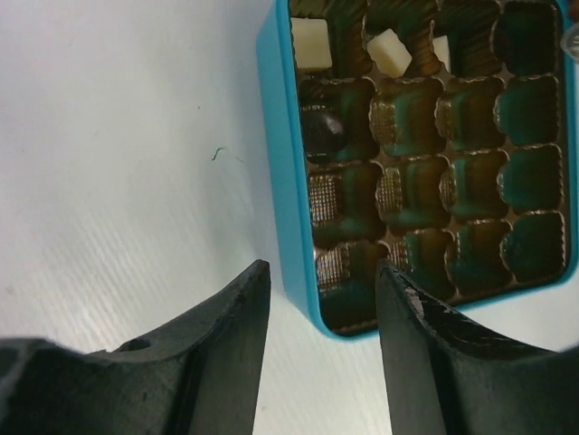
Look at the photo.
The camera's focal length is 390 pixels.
Input: What depth would a depth sensor at the camera report for the spot at pixel (x=262, y=347)?
Output: 5.0 inches.
Input: Quick one: depth of the spot at pixel (x=336, y=186)?
Output: 8.3 inches.
Input: Along the viewing direction, how far away is the spot at pixel (x=53, y=293)?
Output: 8.4 inches.
Input: Is it the spot at pixel (x=266, y=291) or the spot at pixel (x=17, y=66) that's closer to the camera?
Output: The spot at pixel (x=266, y=291).
Input: In this image, is the spot at pixel (x=416, y=129) over 6 inches away from the camera?
Output: Yes.
Input: please estimate depth for the spot at pixel (x=232, y=238)
Output: 9.2 inches.
